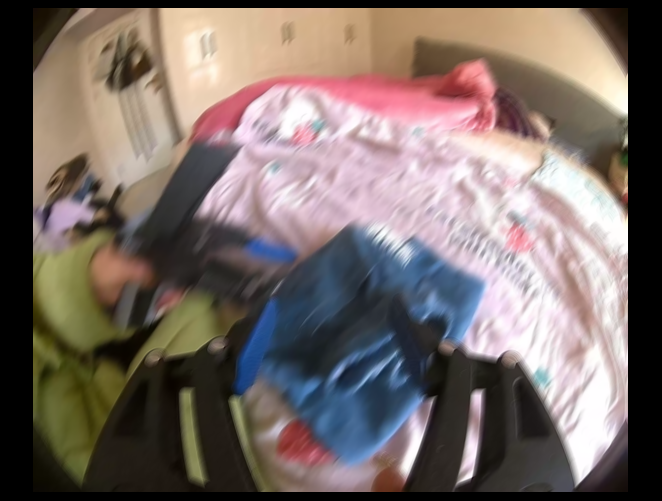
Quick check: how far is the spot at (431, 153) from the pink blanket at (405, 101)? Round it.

about 38 cm

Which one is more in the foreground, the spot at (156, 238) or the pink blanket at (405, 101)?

the spot at (156, 238)

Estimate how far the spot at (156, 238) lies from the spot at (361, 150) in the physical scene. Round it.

about 51 cm

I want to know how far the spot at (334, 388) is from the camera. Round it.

about 18 cm

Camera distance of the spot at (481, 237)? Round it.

about 31 cm

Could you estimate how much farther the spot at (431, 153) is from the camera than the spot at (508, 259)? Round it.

about 22 cm

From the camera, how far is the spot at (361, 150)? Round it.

about 54 cm

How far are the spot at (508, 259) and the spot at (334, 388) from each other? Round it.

about 31 cm

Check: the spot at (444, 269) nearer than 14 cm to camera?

no

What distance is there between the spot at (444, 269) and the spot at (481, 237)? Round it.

about 13 cm

